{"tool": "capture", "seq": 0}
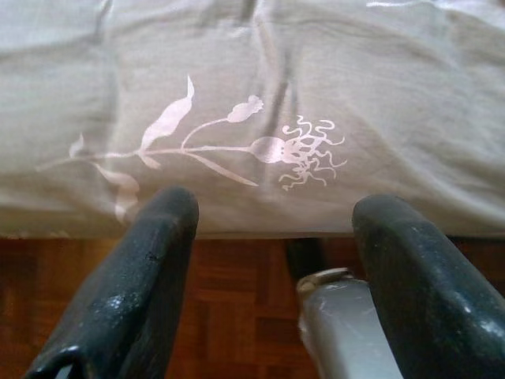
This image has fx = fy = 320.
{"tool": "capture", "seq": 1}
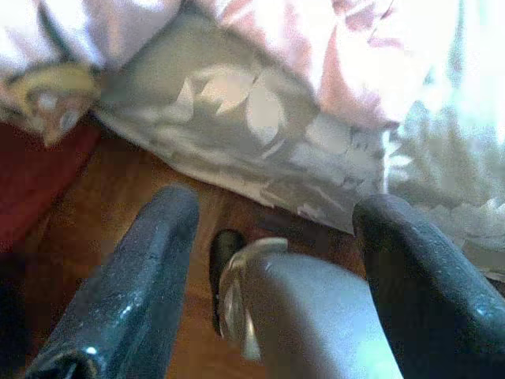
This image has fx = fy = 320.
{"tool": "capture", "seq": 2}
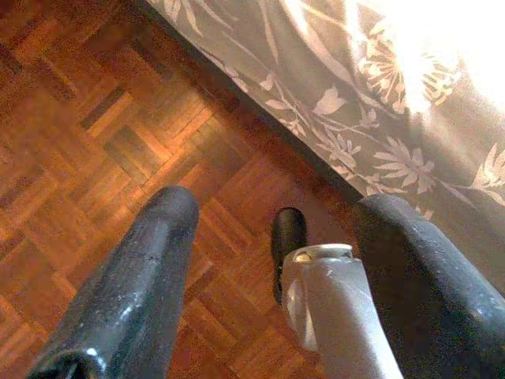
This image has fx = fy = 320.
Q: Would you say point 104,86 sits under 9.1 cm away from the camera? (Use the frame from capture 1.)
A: No
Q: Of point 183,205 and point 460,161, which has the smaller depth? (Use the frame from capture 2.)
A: point 183,205
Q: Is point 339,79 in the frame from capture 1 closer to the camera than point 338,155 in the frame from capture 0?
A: Yes
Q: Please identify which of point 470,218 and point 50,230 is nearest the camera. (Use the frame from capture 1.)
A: point 470,218
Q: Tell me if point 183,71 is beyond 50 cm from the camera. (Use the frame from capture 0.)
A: No
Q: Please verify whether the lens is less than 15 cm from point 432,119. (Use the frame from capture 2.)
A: No
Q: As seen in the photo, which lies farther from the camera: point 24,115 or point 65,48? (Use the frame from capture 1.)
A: point 24,115
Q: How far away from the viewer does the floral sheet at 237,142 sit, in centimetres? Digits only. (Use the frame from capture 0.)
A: 23.5
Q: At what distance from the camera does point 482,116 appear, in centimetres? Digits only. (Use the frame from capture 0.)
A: 22.1
